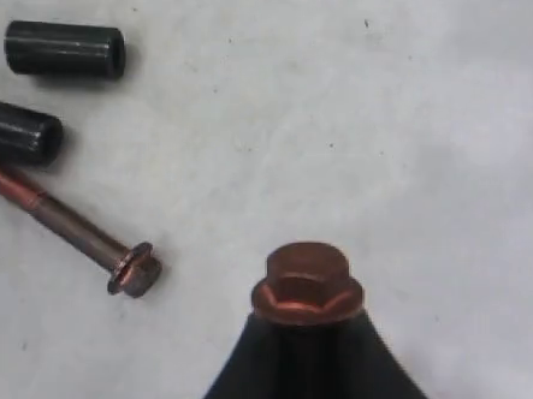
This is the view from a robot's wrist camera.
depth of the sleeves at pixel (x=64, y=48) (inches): 7.4
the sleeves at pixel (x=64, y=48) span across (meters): 0.016
